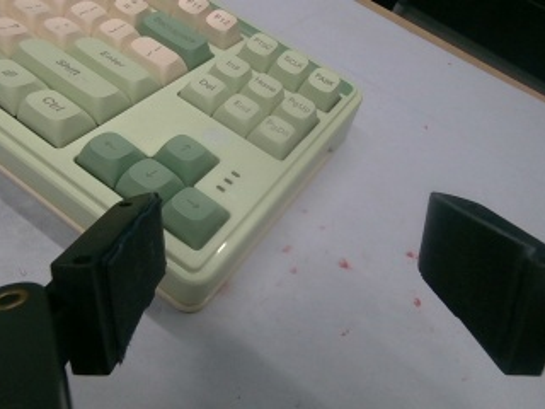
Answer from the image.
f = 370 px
point-to-point distance the arrow keys seen at (152,176)–the point at (407,167) (inches): 6.5
spatial distance the point at (256,305) to the point at (336,142) (inches): 4.1
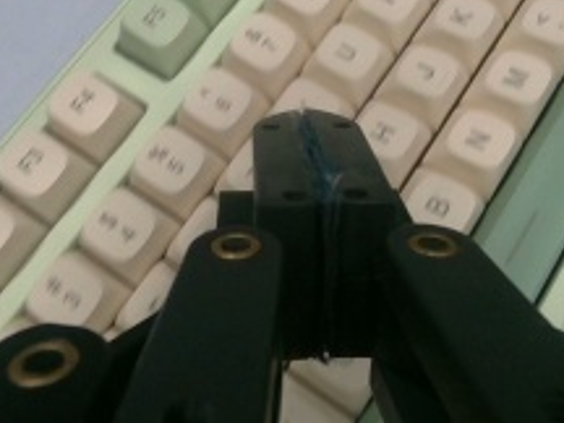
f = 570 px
point-to-point distance the point at (489,84)–the long green space bar seen at (554,144) (inches): 0.8
spatial distance the point at (251,19) to the point at (343,314) (inches): 3.3
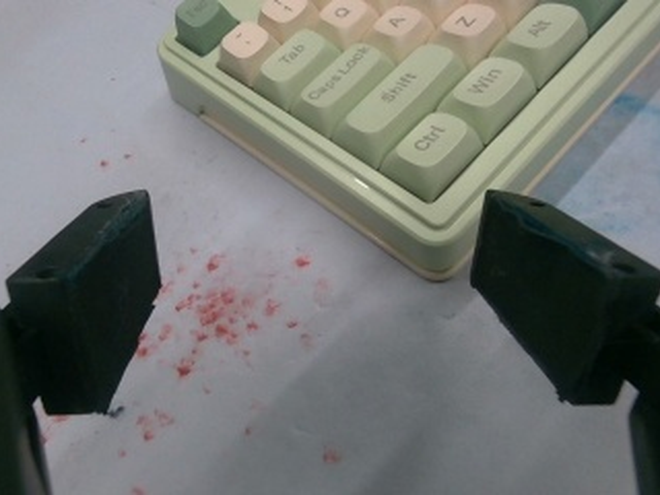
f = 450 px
point-to-point distance the keyboard seen at (392,124)–the point at (3,89) (inches): 9.5
spatial distance the point at (339,380) to the point at (541,273) (inches): 2.5
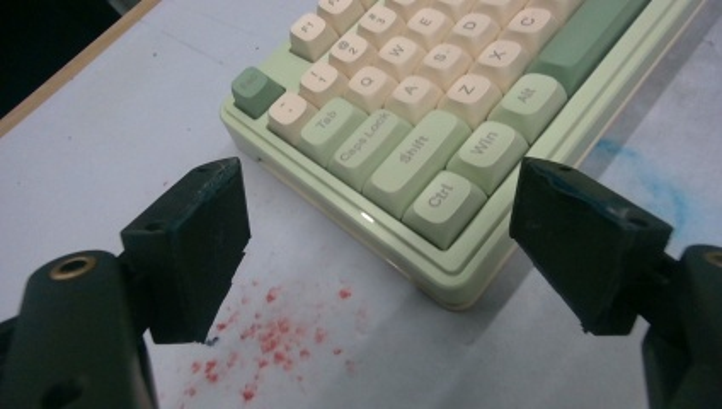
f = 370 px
point-to-point distance the keyboard seen at (443,145)–the Ctrl key seen at (443,200) (inches): 0.8
spatial distance the point at (33,70) to the point at (62,271) (inches): 67.4
